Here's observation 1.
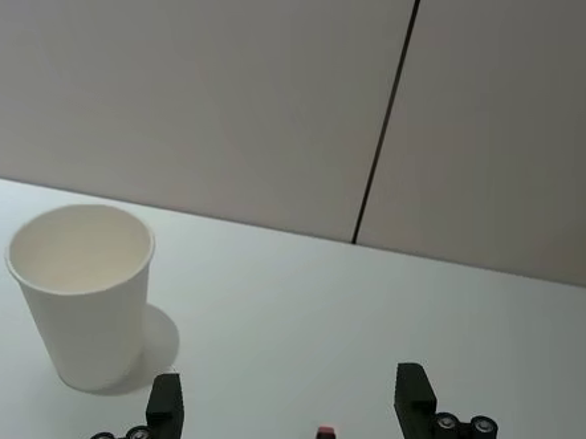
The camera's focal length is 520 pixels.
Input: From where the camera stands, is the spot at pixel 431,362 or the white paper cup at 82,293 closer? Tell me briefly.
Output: I'd say the white paper cup at 82,293.
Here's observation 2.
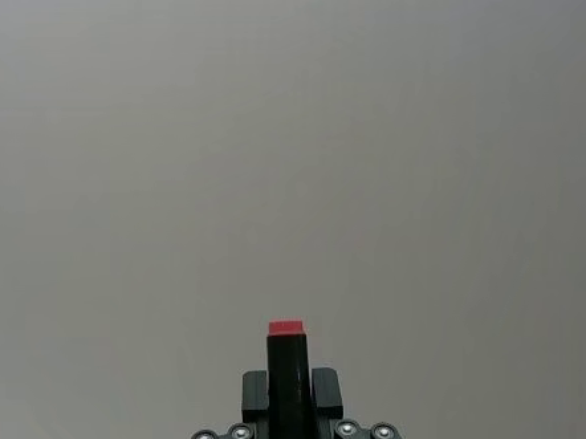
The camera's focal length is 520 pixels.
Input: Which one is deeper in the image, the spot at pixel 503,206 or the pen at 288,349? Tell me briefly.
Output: My answer is the spot at pixel 503,206.
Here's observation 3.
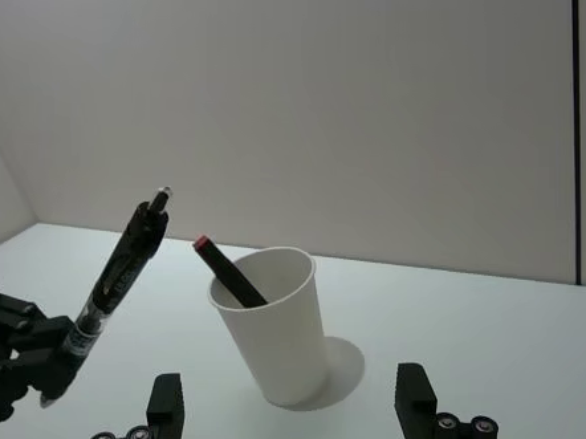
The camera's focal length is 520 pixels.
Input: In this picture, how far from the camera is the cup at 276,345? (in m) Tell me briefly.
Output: 0.396 m or so.
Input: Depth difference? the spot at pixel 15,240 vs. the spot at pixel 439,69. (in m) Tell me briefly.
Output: Looks like 0.489 m.
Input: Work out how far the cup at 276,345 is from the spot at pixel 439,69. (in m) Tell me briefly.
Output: It comes to 0.271 m.
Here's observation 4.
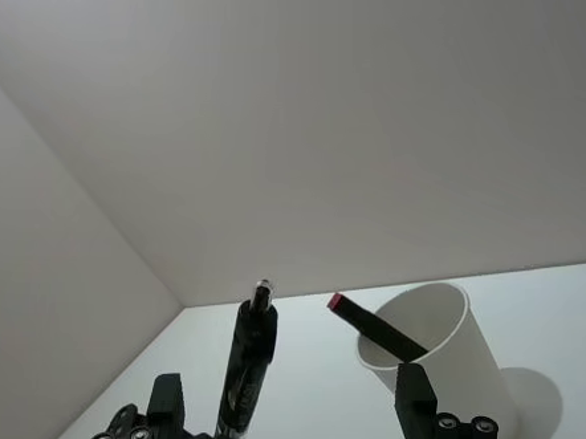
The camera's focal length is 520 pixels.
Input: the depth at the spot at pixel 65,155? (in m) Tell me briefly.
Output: 0.942 m or so.
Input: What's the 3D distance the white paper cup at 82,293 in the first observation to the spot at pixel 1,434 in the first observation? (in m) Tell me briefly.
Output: roughly 0.136 m
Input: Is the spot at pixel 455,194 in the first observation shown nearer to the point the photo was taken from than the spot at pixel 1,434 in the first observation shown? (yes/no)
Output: No
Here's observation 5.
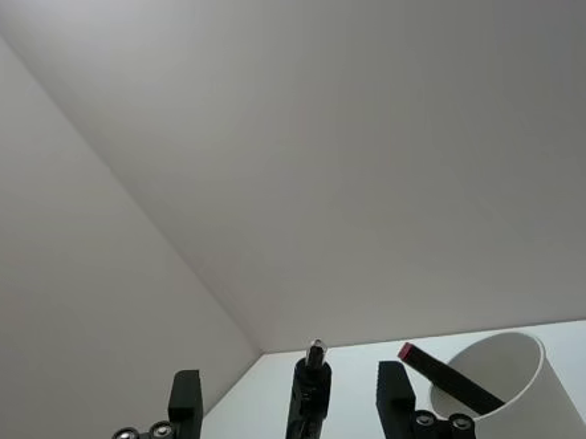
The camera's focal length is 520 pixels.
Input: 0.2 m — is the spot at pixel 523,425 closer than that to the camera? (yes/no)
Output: No
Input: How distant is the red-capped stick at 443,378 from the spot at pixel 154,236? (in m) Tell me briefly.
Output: Looks like 0.744 m.
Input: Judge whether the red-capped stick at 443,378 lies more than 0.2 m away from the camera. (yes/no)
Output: Yes
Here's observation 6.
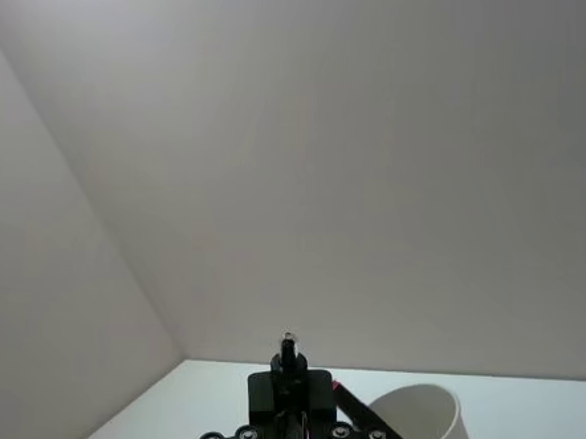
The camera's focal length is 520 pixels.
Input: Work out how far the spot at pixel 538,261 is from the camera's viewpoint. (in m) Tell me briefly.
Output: Looks like 0.468 m.
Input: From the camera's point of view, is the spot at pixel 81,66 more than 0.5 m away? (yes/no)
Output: Yes
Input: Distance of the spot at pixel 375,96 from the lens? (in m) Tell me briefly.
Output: Estimated at 0.495 m.
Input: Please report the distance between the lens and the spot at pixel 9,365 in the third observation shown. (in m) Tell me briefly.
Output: The depth is 0.231 m.
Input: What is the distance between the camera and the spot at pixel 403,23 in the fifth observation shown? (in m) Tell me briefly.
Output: It's roughly 0.464 m from the lens.
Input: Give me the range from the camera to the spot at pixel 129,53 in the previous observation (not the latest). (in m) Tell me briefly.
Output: Maybe 0.742 m.
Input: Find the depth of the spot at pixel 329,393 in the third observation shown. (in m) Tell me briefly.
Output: The camera is 0.444 m from the spot at pixel 329,393 in the third observation shown.
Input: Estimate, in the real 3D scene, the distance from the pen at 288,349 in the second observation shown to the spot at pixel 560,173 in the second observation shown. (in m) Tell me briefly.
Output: Roughly 0.229 m in a straight line.
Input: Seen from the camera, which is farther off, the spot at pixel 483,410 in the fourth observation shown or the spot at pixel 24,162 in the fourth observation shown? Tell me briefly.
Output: It would be the spot at pixel 24,162 in the fourth observation shown.
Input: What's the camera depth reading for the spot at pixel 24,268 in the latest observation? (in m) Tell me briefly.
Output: Around 0.888 m.
